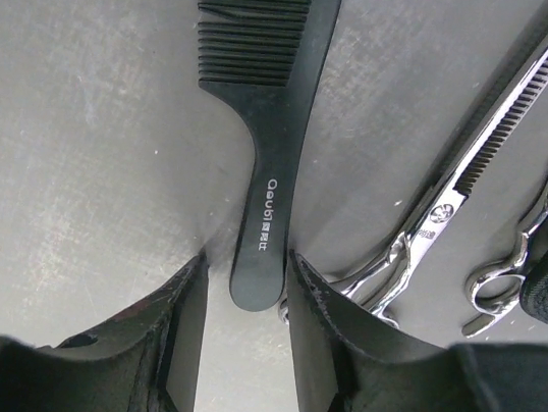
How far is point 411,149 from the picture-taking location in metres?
0.128

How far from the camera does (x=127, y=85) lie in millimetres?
108

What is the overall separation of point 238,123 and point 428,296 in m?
0.111

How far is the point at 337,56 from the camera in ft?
0.356

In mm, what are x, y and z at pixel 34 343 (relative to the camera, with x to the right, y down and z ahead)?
(-106, 61, 170)

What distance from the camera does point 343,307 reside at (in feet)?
0.313

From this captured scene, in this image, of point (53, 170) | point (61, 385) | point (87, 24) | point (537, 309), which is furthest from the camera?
point (537, 309)

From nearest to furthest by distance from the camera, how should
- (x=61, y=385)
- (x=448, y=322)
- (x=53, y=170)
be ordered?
(x=61, y=385), (x=53, y=170), (x=448, y=322)

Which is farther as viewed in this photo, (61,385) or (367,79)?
(367,79)

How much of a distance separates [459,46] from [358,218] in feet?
0.202

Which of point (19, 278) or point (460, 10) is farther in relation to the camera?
point (19, 278)

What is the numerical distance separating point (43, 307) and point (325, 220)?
0.119m

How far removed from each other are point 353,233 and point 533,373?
113 millimetres

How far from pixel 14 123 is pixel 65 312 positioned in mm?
84

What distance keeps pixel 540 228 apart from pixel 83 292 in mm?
172

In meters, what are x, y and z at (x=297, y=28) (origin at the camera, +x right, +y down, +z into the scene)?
(0.006, -0.045, 0.102)

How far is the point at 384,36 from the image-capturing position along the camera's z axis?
0.106 meters

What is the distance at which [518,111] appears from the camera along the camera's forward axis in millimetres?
119

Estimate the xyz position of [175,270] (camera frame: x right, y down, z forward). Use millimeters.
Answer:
(-38, 25, 151)

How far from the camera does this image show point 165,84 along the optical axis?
0.108 metres

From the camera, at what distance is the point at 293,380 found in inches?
7.98

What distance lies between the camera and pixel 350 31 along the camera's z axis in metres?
0.105

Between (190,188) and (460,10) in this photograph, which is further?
(190,188)
